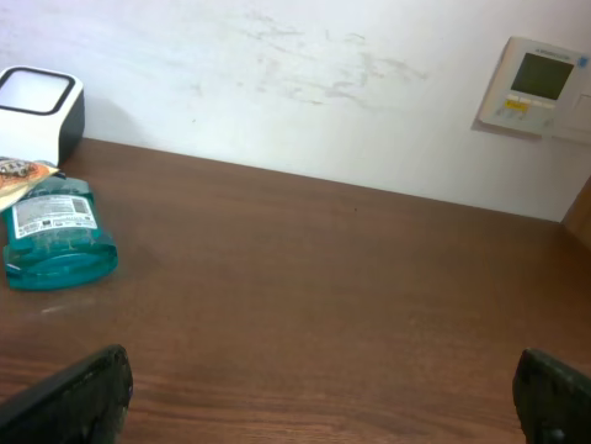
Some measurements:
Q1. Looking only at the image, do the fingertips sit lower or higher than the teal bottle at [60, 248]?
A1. Lower.

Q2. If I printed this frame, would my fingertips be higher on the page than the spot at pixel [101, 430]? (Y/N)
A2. Y.

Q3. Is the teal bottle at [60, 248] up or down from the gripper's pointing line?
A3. Down.

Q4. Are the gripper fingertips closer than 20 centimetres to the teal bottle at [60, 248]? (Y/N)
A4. N.

